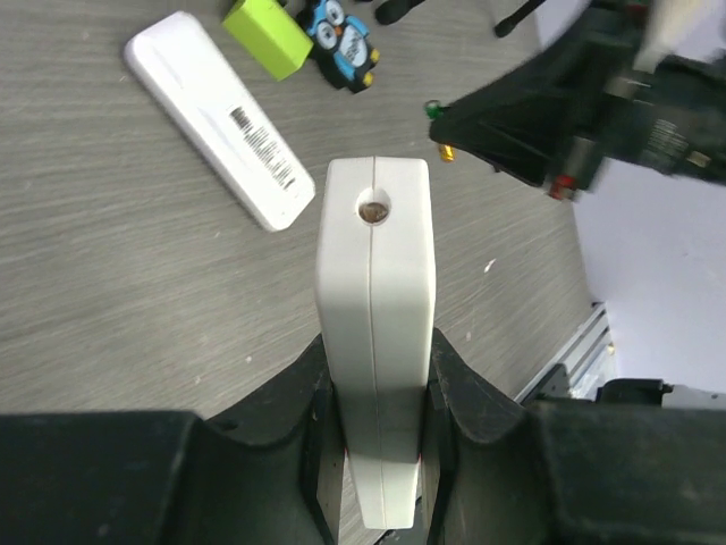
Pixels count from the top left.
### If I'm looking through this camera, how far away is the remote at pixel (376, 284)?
7.9 centimetres.

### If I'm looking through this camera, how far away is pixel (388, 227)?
8.3 centimetres.

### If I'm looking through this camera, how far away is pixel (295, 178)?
31.8 centimetres.

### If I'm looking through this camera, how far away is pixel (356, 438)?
11.6 centimetres.

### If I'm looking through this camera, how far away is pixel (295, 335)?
33.3 centimetres.

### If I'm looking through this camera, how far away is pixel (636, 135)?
24.0 centimetres.

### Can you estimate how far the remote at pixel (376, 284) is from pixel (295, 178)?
25.1 centimetres.

